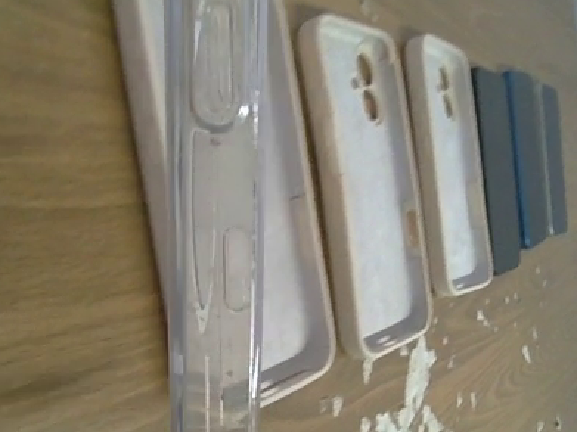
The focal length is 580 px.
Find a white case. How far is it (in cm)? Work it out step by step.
Pixel: (350, 61)
Endpoints: (345, 18), (390, 349)
Apparent size = sqrt((390 - 345)**2 + (349 - 18)**2) = 334 px
Real size ~ 15.4 cm
Depth = focal length * real size / apparent size = 580 * 15.4 / 334 = 26.7 cm
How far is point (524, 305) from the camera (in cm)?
47.7
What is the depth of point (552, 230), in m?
0.544
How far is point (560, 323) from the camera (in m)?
0.567
